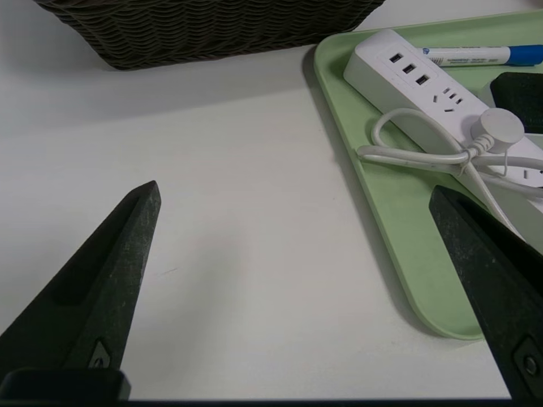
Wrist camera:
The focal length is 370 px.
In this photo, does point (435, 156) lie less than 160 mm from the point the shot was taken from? No.
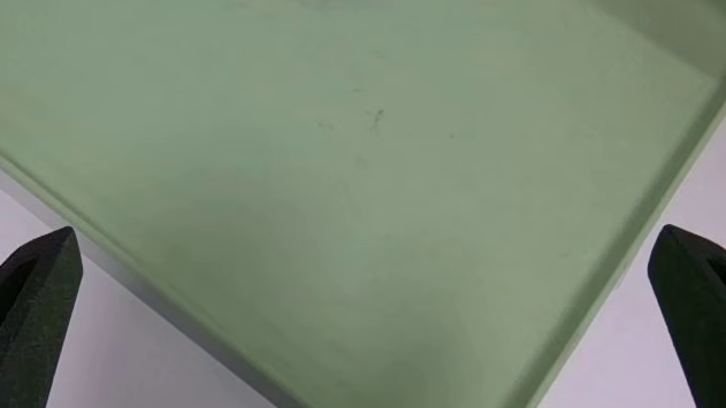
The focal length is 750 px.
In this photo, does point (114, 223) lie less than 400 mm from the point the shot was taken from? Yes.
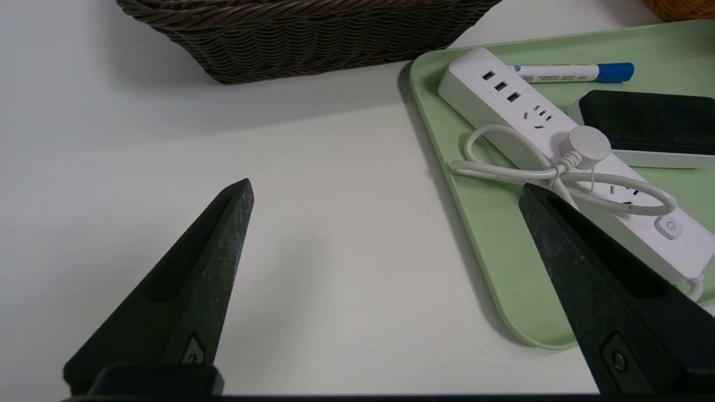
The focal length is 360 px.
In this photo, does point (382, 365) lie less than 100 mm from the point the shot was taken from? No.
